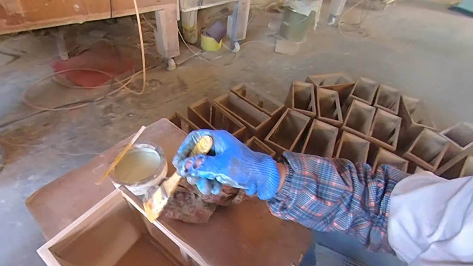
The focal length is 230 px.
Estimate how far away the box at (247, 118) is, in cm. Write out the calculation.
Opposite edges: (214, 99), (266, 132)
True size ≈ 32.5 cm
Size in pixels = √((266 − 214)² + (132 − 99)²) = 62 px
Depth = focal length × true size ÷ size in pixels = 230 × 32.5 ÷ 62 = 120.6 cm
